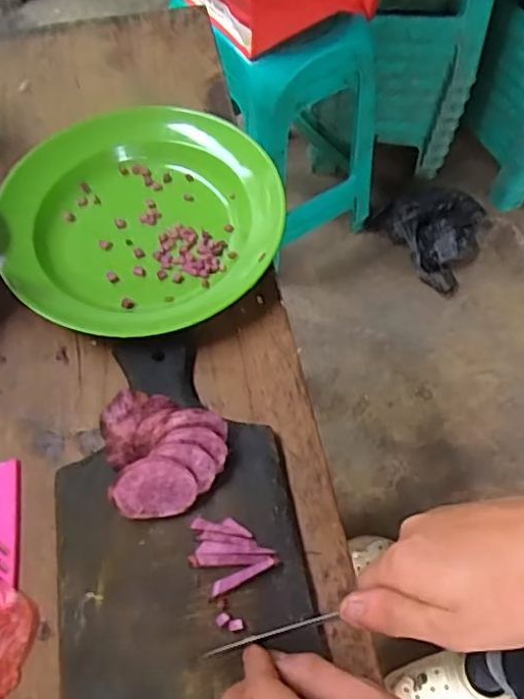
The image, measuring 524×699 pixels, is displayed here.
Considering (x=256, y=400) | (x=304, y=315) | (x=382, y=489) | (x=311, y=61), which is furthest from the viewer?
(x=304, y=315)

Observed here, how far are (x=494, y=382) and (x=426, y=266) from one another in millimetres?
355

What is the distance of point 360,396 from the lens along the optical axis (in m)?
1.38

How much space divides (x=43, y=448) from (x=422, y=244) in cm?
136.5

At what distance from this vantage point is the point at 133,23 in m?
0.67

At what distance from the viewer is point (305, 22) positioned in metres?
1.15

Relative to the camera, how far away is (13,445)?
1.377 feet

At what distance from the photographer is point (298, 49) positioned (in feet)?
3.67

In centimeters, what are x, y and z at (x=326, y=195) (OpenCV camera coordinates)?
(15.6, -37.2, 147.7)

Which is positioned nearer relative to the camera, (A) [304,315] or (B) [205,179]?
(B) [205,179]

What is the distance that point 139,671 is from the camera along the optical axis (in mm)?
340

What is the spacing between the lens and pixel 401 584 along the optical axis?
0.30 m

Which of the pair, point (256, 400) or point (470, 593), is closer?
point (470, 593)

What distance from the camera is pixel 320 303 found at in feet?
5.10

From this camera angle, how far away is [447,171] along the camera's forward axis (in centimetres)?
173.6

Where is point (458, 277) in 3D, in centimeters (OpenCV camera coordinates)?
(50.4, -18.5, 157.3)

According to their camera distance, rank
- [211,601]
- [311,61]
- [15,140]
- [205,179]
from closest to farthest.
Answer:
1. [211,601]
2. [205,179]
3. [15,140]
4. [311,61]

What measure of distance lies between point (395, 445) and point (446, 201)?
71.1 cm

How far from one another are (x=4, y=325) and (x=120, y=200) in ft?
0.47

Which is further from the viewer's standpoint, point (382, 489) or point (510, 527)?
point (382, 489)

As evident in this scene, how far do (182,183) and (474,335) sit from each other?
112.2cm

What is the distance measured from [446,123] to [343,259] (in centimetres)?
45.0

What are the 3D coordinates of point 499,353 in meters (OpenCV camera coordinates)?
(0.562, 0.008, 1.457)
